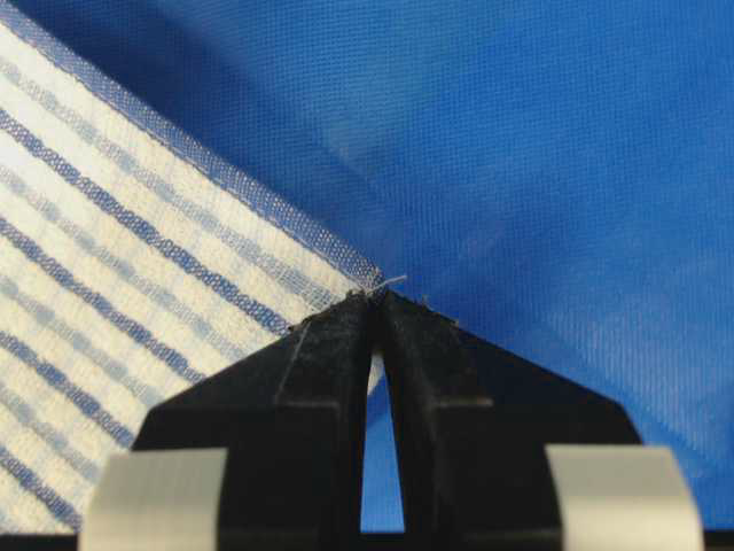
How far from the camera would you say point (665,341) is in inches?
Depth: 7.6 in.
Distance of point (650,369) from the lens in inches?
The depth is 7.7 in.
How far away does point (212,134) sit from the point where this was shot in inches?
I'd say 8.2 in.
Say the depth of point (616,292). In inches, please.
7.7 in.
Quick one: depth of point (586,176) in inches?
7.7 in, roughly.
